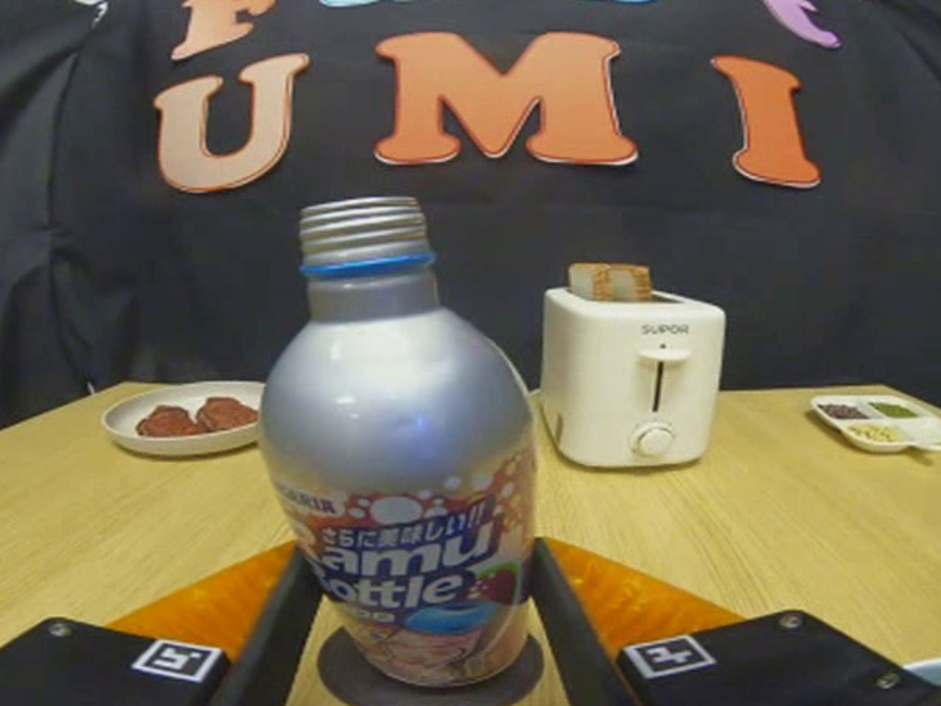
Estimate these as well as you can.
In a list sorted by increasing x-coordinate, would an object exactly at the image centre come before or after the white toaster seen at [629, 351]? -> Before
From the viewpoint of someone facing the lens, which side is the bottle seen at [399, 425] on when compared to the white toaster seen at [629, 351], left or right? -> Right
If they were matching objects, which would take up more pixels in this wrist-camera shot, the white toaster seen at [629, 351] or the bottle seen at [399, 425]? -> The bottle
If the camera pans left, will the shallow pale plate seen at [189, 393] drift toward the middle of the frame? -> Yes
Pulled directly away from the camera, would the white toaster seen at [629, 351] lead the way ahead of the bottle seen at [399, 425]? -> Yes
